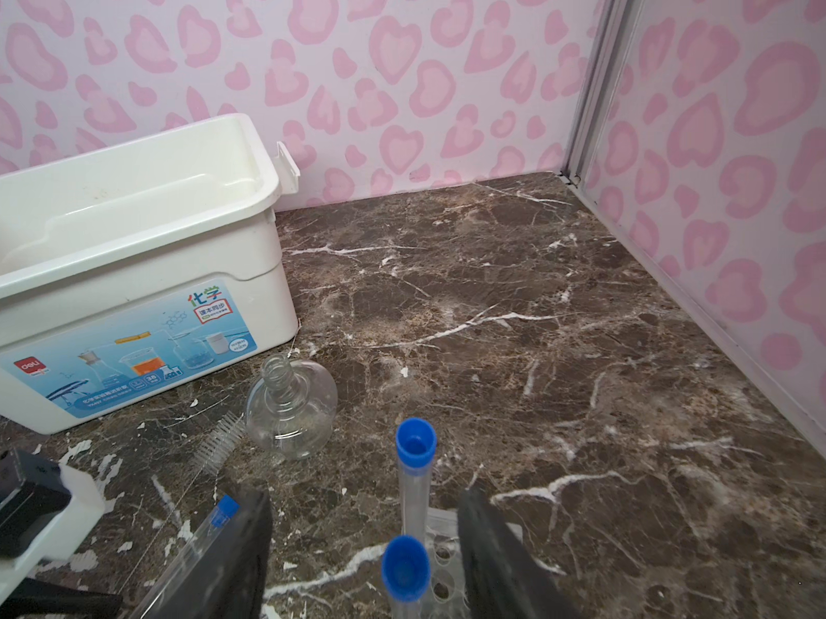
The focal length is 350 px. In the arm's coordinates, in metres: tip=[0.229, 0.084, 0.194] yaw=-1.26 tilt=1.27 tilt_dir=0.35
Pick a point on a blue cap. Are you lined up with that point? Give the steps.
Blue cap: pixel (404, 557)
Where the gripper would land if lowered straight down: (401, 612)
Gap right in the picture: about 0.010 m
Gap up in the picture: about -0.005 m (measured in the arm's xy plane; from this camera angle, the point appears above the landing spot)
Picture right, in the arm's axes = (cos(yaw), sin(yaw)) = (cos(-1.26), sin(-1.26)) = (0.306, -0.952)
Picture up, in the arm's axes = (-sin(yaw), cos(yaw)) = (0.952, 0.306)
Move = gap right * picture right + gap up * picture up = 0.010 * (0.306, -0.952) + (-0.005) * (0.952, 0.306) = (-0.002, -0.011) m
New position = tip + move = (0.229, 0.084) + (-0.002, -0.011) = (0.227, 0.073) m
Length of the move = sqrt((-0.002)^2 + (-0.011)^2) = 0.011 m
Lined up (within 0.02 m)? 0.011 < 0.02, so yes
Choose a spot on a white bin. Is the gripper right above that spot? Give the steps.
White bin: pixel (88, 278)
Where the gripper would land if lowered straight down: (401, 612)
Gap right in the picture: about -0.204 m
Gap up in the picture: about 0.166 m
Picture right, in the arm's axes = (cos(yaw), sin(yaw)) = (cos(-1.26), sin(-1.26)) = (0.306, -0.952)
Picture up, in the arm's axes = (-sin(yaw), cos(yaw)) = (0.952, 0.306)
Move = gap right * picture right + gap up * picture up = -0.204 * (0.306, -0.952) + 0.166 * (0.952, 0.306) = (0.096, 0.245) m
New position = tip + move = (0.229, 0.084) + (0.096, 0.245) = (0.325, 0.329) m
Length of the move = sqrt(0.096^2 + 0.245^2) = 0.263 m
Lined up (within 0.02 m)? 0.263 >= 0.02, so no
